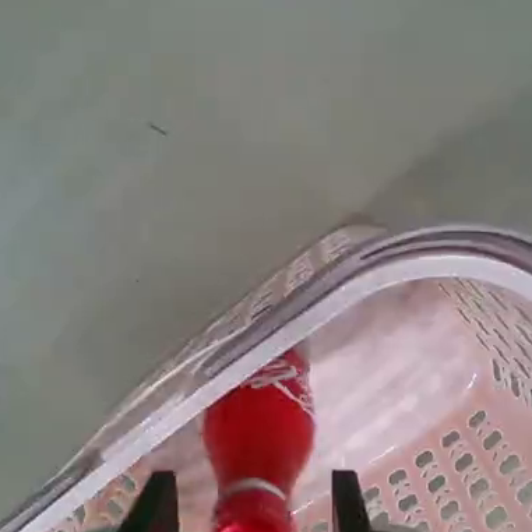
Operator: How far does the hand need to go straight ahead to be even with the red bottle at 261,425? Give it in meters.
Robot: 0.100 m
